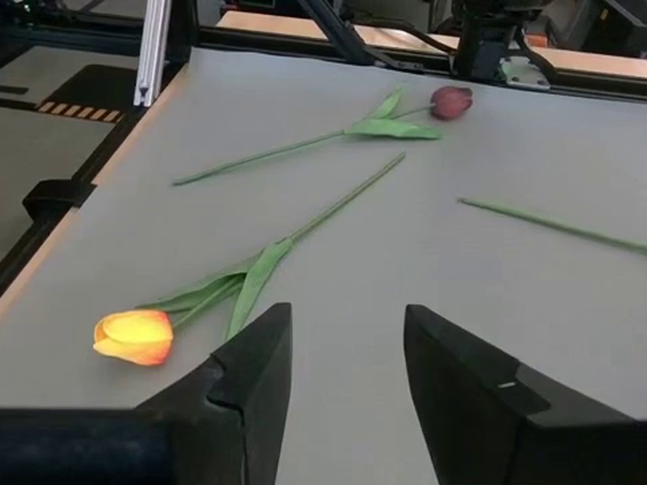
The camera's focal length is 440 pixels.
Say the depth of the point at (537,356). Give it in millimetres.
288 millimetres
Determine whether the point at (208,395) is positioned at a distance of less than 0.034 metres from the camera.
No
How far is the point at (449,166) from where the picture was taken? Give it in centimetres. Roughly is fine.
42 centimetres
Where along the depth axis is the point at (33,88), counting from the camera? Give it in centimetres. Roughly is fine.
198 centimetres
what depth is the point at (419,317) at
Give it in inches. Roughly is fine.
4 inches
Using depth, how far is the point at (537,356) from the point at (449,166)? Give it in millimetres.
201 millimetres
